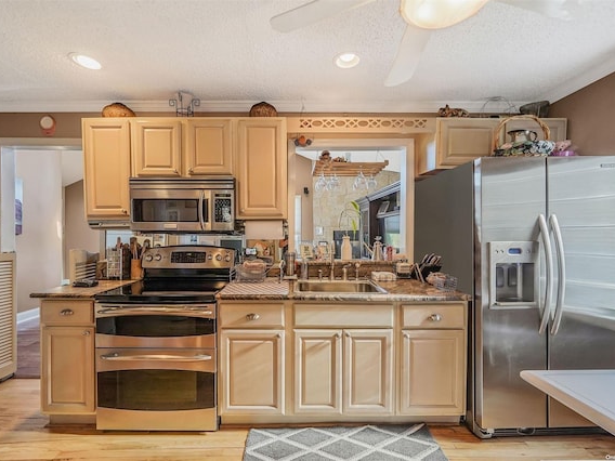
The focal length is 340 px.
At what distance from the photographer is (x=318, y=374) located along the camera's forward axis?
87.0 inches

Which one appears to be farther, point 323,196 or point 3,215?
point 323,196

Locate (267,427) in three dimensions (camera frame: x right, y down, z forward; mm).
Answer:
(-263, 1304, 2227)

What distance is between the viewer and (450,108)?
2.97 meters

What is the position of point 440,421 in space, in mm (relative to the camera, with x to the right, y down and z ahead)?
(884, 1278, 2291)

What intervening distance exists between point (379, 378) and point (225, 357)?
1010 mm

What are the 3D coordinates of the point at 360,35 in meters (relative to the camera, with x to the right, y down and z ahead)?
(0.31, -1.15, 2.00)

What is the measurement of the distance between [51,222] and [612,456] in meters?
7.08

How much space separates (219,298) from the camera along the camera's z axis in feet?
7.10

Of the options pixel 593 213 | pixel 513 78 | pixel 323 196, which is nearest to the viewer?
pixel 593 213

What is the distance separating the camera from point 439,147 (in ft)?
8.86

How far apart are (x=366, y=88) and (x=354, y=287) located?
1.60 m

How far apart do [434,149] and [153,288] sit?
2401mm

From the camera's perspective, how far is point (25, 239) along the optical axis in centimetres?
501

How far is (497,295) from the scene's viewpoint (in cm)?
216

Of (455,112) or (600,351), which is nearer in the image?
(600,351)

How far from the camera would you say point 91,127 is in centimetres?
261

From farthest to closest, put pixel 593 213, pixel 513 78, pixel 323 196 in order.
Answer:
pixel 323 196, pixel 513 78, pixel 593 213

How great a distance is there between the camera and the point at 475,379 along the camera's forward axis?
219cm

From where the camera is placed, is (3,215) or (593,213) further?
(3,215)

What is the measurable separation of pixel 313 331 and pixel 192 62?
1973mm

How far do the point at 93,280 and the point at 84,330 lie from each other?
518mm

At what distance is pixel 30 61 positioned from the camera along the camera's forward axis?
221 cm
